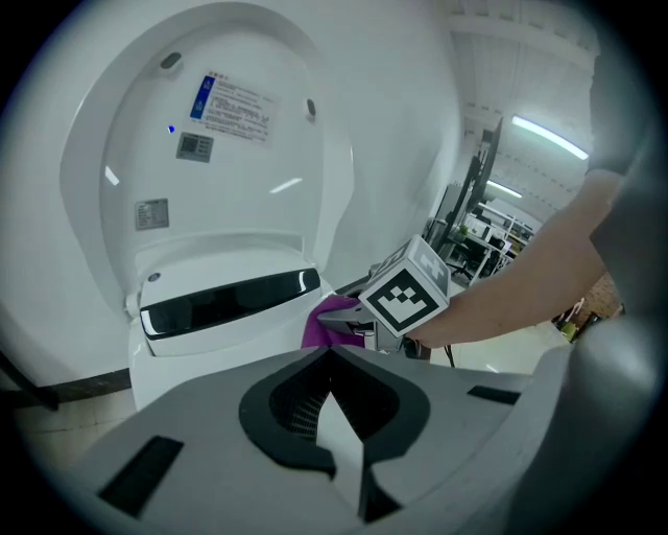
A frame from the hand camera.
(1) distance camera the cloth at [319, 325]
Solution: 25.8 centimetres
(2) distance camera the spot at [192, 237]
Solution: 19.3 centimetres
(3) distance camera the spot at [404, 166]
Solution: 90.5 centimetres
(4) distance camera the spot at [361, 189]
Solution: 70.0 centimetres
